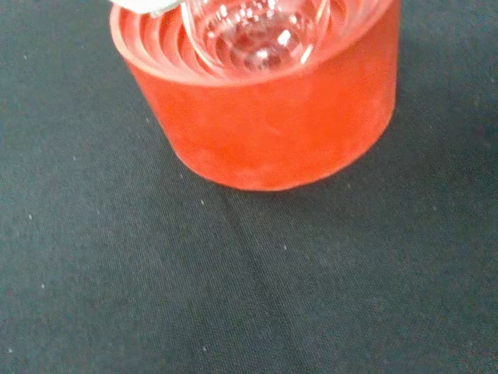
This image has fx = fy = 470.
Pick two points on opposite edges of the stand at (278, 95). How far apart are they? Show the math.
True size: about 8.5 cm
Endpoints: (146, 99), (395, 93)
Size in the image = sqrt((395 - 146)^2 + (99 - 93)^2) = 249 px
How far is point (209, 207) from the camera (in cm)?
16.7
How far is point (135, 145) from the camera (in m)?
0.193
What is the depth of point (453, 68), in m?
0.181
